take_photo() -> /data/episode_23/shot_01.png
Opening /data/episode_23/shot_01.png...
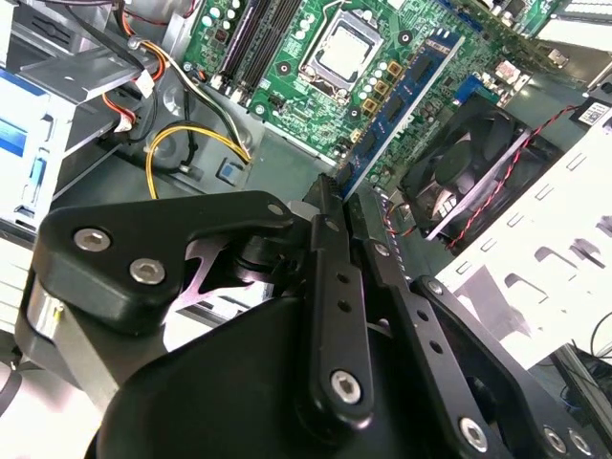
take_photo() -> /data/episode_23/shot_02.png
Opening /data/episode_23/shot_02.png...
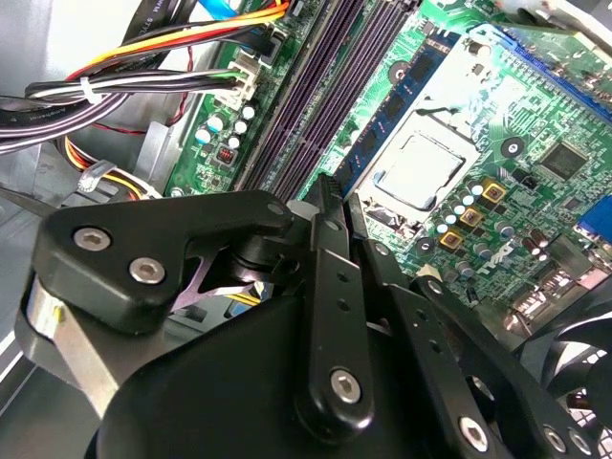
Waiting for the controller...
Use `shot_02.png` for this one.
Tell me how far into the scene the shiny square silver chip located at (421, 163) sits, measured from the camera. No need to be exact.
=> Around 8 inches.
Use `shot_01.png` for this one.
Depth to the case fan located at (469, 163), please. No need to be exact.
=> Around 10 inches.
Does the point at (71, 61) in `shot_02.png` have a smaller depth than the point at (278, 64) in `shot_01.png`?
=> Yes.
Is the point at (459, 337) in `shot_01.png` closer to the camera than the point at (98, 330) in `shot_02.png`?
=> No.
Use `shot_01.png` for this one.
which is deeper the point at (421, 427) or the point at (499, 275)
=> The point at (499, 275).
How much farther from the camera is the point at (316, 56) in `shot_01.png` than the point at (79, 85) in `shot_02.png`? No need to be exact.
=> 7 inches.
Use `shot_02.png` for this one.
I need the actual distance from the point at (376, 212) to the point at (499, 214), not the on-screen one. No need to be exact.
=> Around 3 inches.
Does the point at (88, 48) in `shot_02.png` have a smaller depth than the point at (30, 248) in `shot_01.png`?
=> Yes.
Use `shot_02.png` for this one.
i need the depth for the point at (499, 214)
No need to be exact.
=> Around 9 inches.
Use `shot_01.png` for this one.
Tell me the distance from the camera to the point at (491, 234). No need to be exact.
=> Around 9 inches.
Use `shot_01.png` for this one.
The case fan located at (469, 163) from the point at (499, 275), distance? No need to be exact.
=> Around 10 inches.
